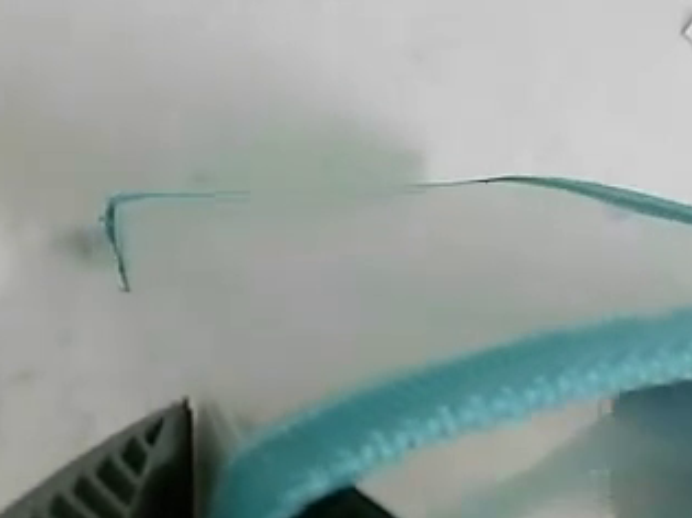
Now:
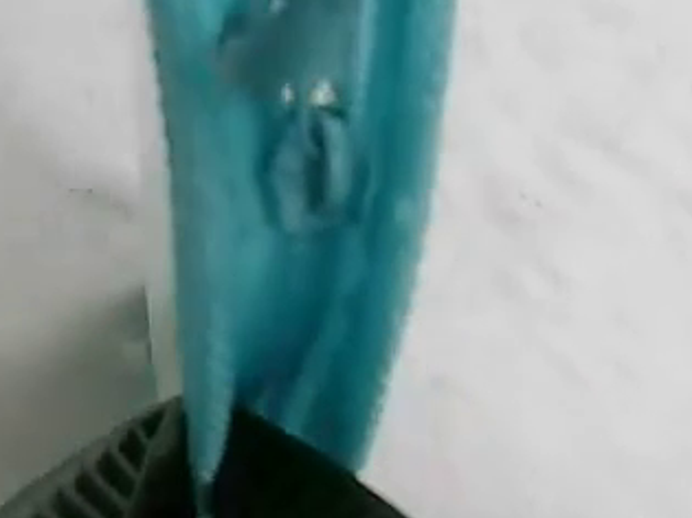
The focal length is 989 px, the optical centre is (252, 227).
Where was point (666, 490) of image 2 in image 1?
out of view
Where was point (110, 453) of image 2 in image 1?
on the gripper
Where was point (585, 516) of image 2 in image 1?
out of view
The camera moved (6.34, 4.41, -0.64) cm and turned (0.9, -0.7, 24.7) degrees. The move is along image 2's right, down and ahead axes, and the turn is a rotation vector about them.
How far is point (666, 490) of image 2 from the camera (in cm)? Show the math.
In image 1: out of view, so can't triangulate
Estimated depth ≈ 30.2 cm
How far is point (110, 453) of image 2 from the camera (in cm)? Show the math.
In image 1: it moves with the camera, so can't triangulate
Estimated depth ≈ 12.1 cm
